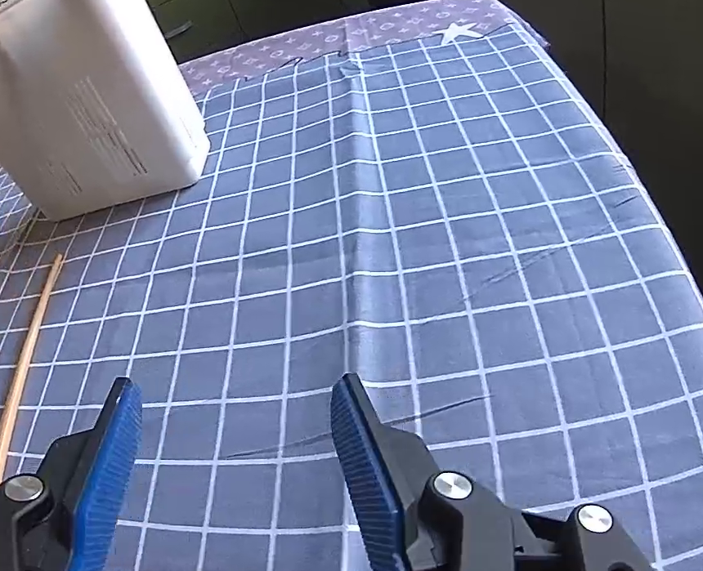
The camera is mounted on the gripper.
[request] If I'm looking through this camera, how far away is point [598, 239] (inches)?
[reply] 8.2
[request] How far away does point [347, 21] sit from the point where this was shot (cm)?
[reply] 42.9
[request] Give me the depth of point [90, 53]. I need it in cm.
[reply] 22.3
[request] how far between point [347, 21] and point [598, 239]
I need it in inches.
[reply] 13.1
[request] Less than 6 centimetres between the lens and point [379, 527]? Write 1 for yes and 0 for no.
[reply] 0
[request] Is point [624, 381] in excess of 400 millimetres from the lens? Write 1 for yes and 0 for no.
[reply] 0
